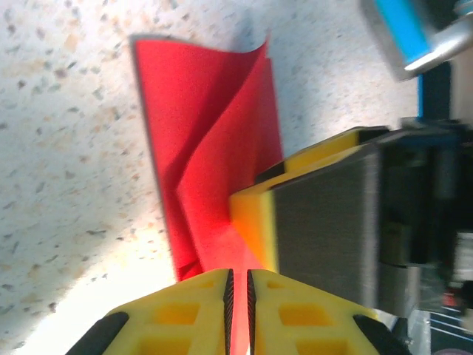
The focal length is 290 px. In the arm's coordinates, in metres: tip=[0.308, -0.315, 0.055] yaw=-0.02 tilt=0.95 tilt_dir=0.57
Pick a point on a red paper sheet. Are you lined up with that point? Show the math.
Red paper sheet: at (209, 100)
Going straight down, the gripper lands at: (162, 257)
Offset right in the image ≈ 0.023 m
Offset up in the image ≈ 0.070 m
Image right, in the arm's axes = (cos(yaw), sin(yaw)) = (cos(-0.02), sin(-0.02)) = (1.000, -0.020)
Image up, in the arm's axes = (-sin(yaw), cos(yaw)) = (0.020, 1.000)
Move = offset right * image right + offset up * image up = 0.023 * (1.000, -0.020) + 0.070 * (0.020, 1.000) = (0.024, 0.070) m
Target = tip + move = (0.308, -0.315) + (0.024, 0.070) = (0.332, -0.245) m
Length of the move = sqrt(0.024^2 + 0.070^2) = 0.074 m
Lined up (within 0.02 m)? 0.074 >= 0.02, so no
